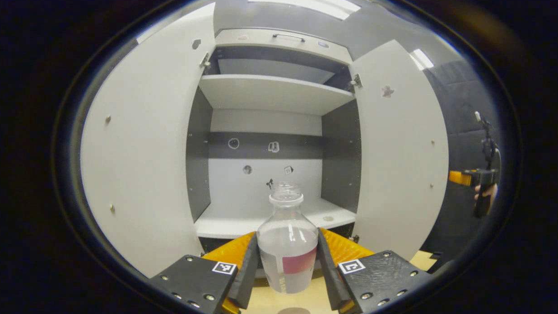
distance from camera to point 392,188 (cm)	28.2
point 248,65 camera depth (cm)	48.5
the open cabinet at 273,93 depth (cm)	45.5
lens-to-point 331,165 distance (cm)	60.8
